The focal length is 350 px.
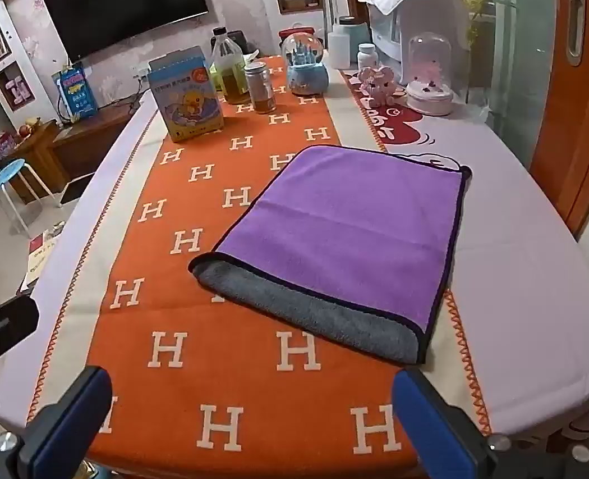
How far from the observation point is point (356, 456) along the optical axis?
0.852 ft

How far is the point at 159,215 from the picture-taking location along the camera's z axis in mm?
534

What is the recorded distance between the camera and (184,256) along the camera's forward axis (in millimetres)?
459

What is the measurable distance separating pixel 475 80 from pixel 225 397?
0.893 m

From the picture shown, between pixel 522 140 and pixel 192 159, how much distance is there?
74.7 centimetres

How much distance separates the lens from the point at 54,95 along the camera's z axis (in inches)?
82.37

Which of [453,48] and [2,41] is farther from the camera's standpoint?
[2,41]

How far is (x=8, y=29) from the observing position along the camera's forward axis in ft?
5.091

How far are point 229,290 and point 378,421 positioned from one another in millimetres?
222

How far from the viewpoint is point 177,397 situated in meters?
0.316

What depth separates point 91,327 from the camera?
15.45 inches

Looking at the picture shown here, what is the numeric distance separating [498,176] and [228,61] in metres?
0.628

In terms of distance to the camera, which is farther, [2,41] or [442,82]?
[2,41]

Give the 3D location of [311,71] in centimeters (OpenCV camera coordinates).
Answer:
(4.8, -39.2, 73.6)

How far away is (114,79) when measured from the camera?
2.160 metres

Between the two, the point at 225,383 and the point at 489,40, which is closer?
the point at 225,383

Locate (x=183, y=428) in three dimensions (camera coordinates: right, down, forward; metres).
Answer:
(-0.108, 0.187, 0.292)

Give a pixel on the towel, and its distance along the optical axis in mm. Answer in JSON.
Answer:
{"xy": [351, 232], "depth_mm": 444}
